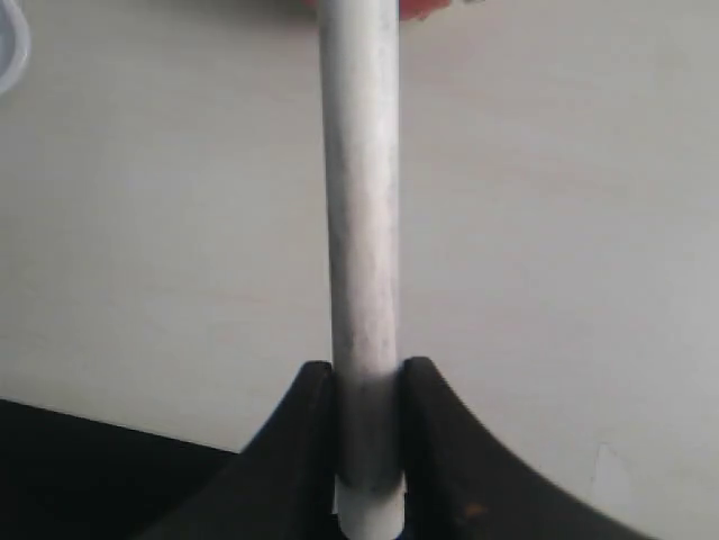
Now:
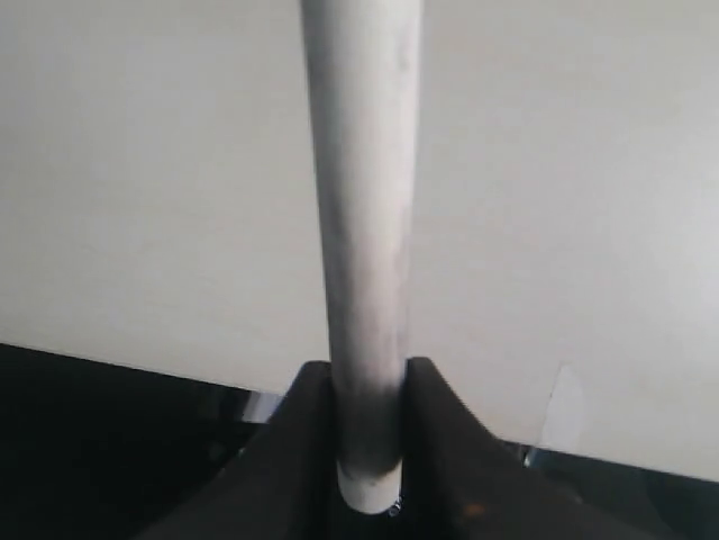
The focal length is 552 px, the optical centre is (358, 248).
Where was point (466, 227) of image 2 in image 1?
[490, 304]
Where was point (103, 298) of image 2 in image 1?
[170, 373]
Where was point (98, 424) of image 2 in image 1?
[155, 497]
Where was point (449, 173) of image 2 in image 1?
[471, 256]
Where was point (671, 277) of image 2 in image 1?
[692, 350]
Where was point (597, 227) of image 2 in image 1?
[612, 303]
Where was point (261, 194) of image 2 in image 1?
[307, 277]
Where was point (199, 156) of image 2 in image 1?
[257, 247]
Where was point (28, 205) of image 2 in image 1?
[116, 292]
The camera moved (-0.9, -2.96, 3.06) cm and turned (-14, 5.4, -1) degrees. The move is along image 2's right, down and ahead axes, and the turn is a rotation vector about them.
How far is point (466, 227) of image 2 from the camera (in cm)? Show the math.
Match in image 1: (490, 304)
Lens distortion: small
Corrected for the turn = (490, 304) rotated by (14, -5.4, 1) degrees = (437, 170)
Parallax in y = 170 − 227 = -57 px
Pixels from centre = 170 − 248 = -78 px
Depth = (focal length × move down − pixels from centre × move ahead) / parallax = (552 × (-2.96) − (-78) × 3.06) / (-57) = (-1633.92 − (-238.68)) / (-57) = -1395.24 / (-57) = 24.5 cm
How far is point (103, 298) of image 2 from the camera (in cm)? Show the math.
Match in image 1: (170, 373)
Lens distortion: small
Corrected for the turn = (170, 373) rotated by (14, -5.4, 1) degrees = (114, 234)
Parallax in y = 234 − 298 = -64 px
Pixels from centre = 234 − 248 = -14 px
Depth = (focal length × move down − pixels from centre × move ahead) / parallax = (552 × (-2.96) − (-14) × 3.06) / (-64) = (-1633.92 − (-42.84)) / (-64) = -1591.08 / (-64) = 24.9 cm
